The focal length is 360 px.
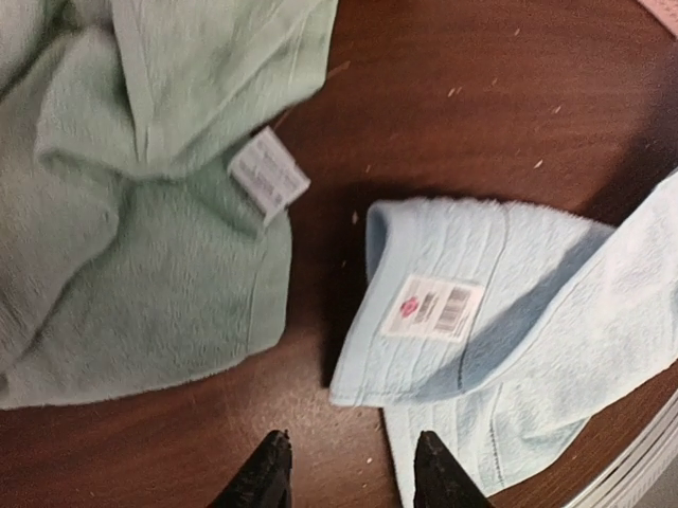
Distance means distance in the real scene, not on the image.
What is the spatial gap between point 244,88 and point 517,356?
184mm

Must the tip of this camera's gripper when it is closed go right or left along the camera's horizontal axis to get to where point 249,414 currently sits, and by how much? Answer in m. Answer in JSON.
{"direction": "left", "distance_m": 0.047}

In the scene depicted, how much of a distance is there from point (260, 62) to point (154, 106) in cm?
5.8

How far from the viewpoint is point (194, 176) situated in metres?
0.138

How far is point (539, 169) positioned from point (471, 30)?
0.311ft

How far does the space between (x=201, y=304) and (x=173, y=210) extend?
1.54 inches

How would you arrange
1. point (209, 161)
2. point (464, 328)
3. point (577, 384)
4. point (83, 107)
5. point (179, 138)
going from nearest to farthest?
point (83, 107), point (179, 138), point (209, 161), point (464, 328), point (577, 384)

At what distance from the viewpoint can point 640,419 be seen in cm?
24.8

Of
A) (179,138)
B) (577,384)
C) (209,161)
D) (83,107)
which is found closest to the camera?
(83,107)

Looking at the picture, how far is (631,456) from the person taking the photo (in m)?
0.252

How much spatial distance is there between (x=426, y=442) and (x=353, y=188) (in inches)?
4.46

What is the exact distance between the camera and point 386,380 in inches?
6.33

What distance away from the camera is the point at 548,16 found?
0.628 ft

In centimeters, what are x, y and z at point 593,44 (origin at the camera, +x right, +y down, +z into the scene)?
(20.2, -18.0, 20.6)

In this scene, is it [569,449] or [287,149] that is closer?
[287,149]

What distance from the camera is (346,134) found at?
0.520 ft

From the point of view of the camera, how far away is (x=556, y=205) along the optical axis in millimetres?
195

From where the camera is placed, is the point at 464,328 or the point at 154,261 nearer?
the point at 154,261

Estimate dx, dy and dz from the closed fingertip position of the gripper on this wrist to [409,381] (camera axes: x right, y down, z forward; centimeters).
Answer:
(2.9, 0.3, 7.1)

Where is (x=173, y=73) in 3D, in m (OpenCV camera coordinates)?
(-0.056, -0.062, 0.095)

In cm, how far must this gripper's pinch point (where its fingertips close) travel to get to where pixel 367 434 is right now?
8.4

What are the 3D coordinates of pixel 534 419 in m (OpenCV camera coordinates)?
(0.122, 0.101, 0.196)

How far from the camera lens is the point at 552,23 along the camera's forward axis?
0.192m

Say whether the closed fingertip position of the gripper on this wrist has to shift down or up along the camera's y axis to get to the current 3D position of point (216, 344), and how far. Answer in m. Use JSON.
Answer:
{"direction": "up", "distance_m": 0.021}

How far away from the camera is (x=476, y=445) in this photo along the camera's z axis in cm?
18.8

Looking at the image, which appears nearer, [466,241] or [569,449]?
[466,241]

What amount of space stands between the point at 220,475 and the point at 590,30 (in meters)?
0.406
